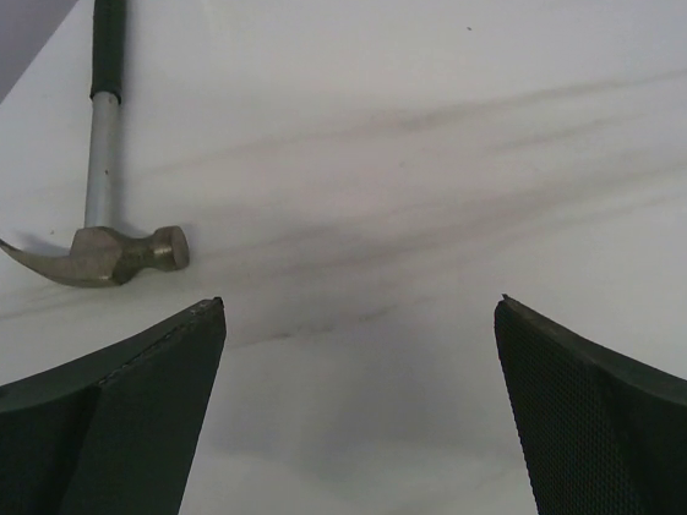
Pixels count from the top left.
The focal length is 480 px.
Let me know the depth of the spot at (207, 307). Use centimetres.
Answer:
13.9 centimetres
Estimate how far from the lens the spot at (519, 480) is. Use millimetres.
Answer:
176 millimetres
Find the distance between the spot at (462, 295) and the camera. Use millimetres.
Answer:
209 millimetres
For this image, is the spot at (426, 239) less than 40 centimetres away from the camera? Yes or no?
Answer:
yes
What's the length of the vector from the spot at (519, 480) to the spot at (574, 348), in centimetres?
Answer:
10.0 centimetres
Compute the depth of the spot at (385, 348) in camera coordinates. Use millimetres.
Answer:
201 millimetres
